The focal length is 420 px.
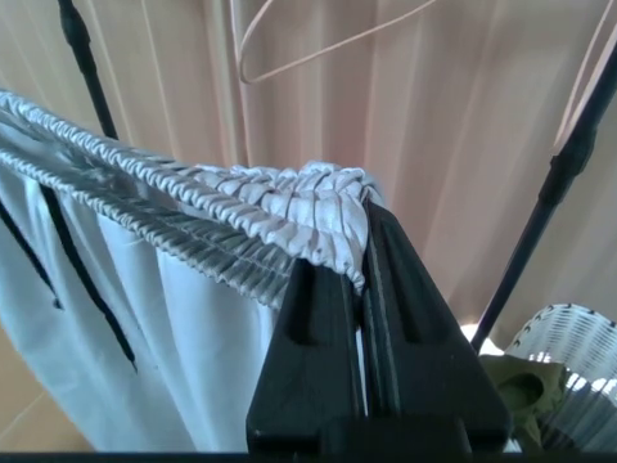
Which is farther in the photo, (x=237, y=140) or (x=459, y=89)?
(x=237, y=140)

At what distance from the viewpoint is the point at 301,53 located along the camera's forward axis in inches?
31.11

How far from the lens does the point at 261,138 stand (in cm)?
95.5

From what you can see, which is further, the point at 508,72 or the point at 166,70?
the point at 166,70

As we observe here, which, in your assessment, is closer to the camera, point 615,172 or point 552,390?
point 552,390

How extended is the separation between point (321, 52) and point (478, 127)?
0.328 meters

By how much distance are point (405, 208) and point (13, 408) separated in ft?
3.377

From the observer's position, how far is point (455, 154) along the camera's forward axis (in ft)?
2.764

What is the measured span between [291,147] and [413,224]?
34.4 centimetres

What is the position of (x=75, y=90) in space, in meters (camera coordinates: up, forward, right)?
(0.347, 1.042, -0.573)

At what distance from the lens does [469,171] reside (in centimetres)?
86.1

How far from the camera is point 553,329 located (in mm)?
698

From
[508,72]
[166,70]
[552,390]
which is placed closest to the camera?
[552,390]

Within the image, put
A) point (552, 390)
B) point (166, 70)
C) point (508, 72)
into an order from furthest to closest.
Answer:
1. point (166, 70)
2. point (508, 72)
3. point (552, 390)

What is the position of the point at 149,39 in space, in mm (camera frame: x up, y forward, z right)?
(395, 866, -325)

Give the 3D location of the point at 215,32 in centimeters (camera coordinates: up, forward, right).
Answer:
(38.8, 82.1, -18.1)

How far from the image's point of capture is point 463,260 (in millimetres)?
1046

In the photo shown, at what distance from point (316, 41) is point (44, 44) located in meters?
0.658

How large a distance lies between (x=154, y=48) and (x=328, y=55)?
1.222 ft

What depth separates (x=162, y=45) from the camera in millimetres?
869

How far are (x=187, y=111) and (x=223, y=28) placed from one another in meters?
0.237

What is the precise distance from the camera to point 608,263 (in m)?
0.885

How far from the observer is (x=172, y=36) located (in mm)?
848
